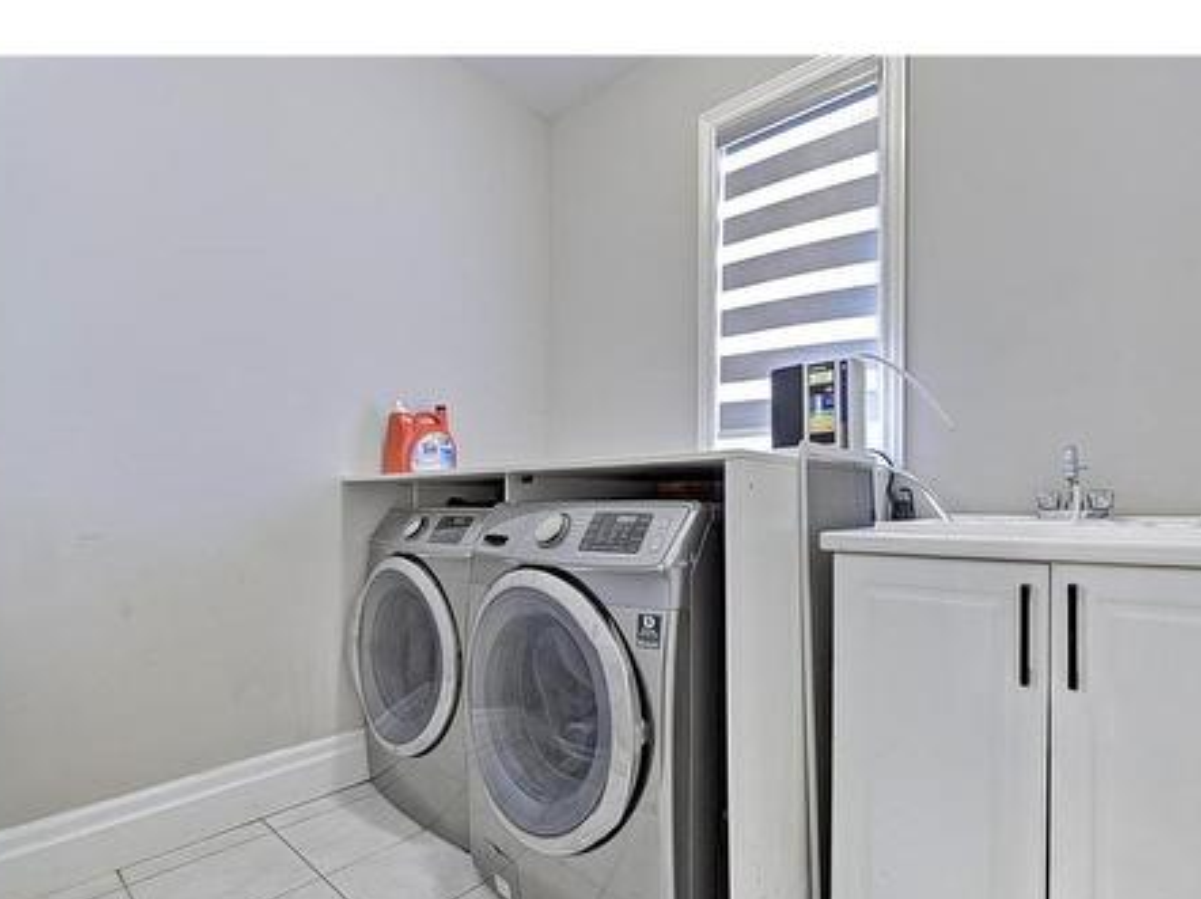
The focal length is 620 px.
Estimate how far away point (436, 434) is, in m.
2.070
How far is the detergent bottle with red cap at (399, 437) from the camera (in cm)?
203.3
